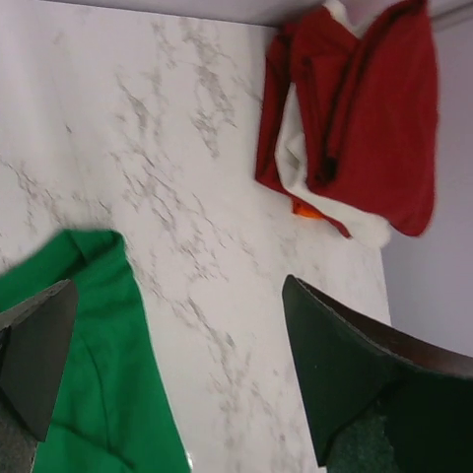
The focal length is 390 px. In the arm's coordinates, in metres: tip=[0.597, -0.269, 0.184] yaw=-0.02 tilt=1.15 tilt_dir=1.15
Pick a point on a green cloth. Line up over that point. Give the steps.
Green cloth: at (113, 426)
Spot straight below the gripper: (32, 285)
Offset right in the image ≈ 0.061 m
Offset up in the image ≈ -0.104 m
Image right, in the arm's axes = (cos(yaw), sin(yaw)) = (cos(-0.02), sin(-0.02)) = (1.000, -0.020)
Image up, in the arm's axes = (-sin(yaw), cos(yaw)) = (0.020, 1.000)
Move = offset right * image right + offset up * image up = 0.061 * (1.000, -0.020) + (-0.104) * (0.020, 1.000) = (0.059, -0.105) m
Goal = tip + move = (0.597, -0.269) + (0.059, -0.105) = (0.656, -0.374) m
Distance to move = sqrt(0.059^2 + (-0.105)^2) = 0.120 m
Already lined up (within 0.02 m)? 0.120 >= 0.02, so no
